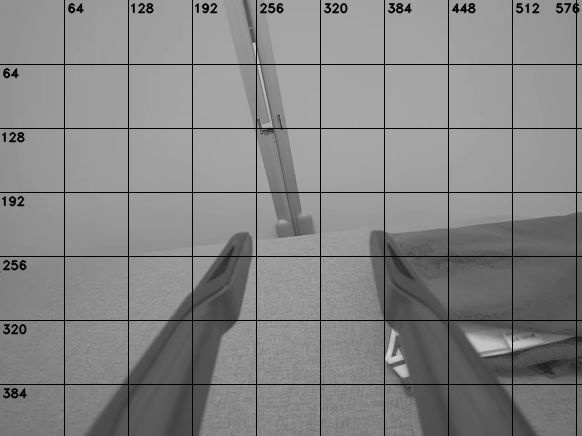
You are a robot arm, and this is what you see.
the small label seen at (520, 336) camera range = 21.1 cm
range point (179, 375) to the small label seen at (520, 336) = 24.9 cm
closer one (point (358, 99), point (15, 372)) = point (15, 372)
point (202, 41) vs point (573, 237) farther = point (202, 41)
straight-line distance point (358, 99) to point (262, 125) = 21.7 cm
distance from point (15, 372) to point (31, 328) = 7.4 cm
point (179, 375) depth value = 6.2 cm
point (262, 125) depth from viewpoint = 67.3 cm
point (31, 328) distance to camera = 37.2 cm
